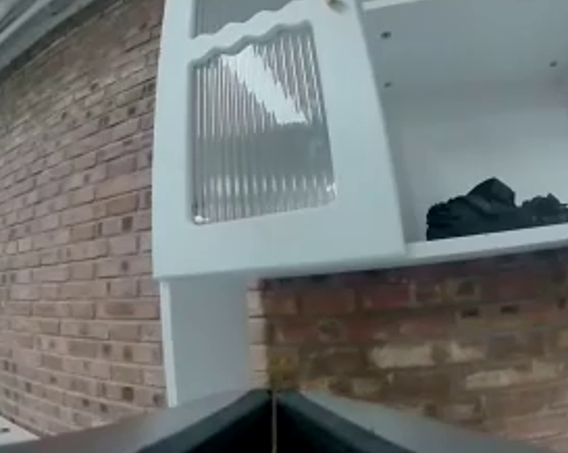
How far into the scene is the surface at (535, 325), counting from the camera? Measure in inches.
About 19 inches.
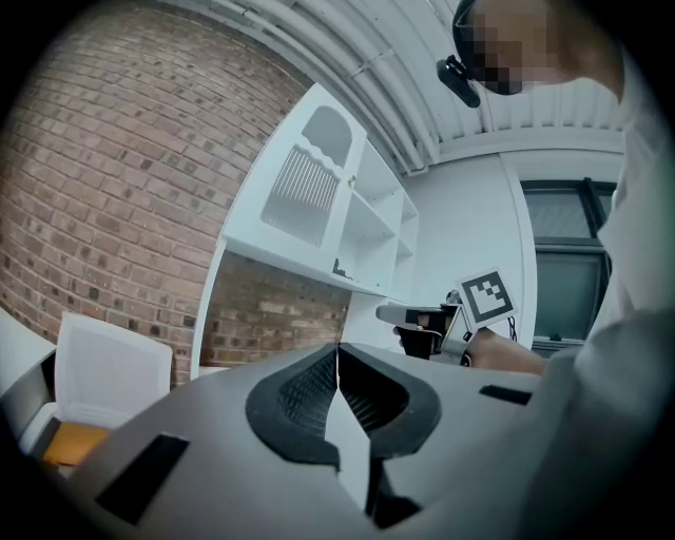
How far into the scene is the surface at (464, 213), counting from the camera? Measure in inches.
About 44 inches.
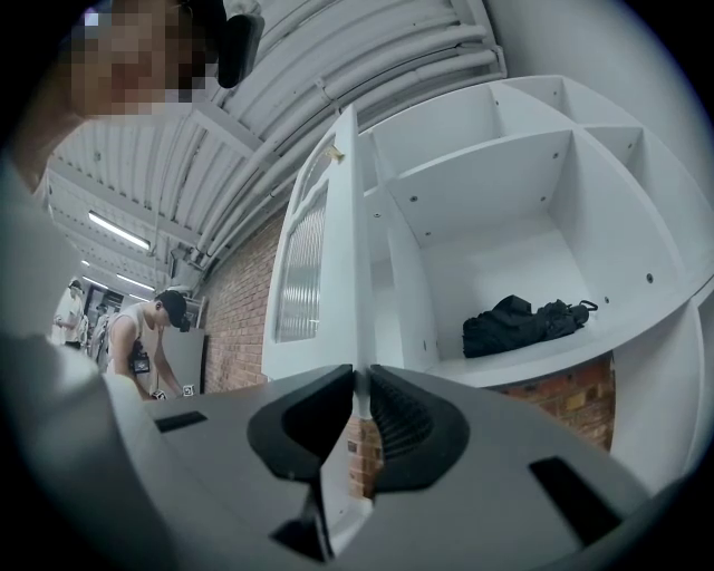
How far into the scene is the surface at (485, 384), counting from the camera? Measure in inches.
About 5 inches.
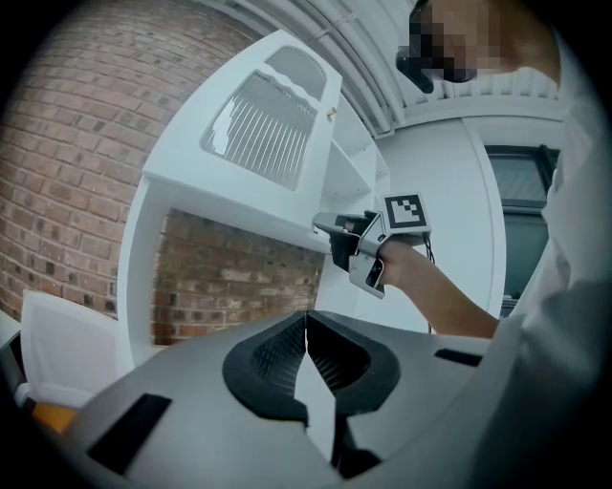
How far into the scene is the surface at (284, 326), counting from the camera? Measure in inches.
About 3 inches.
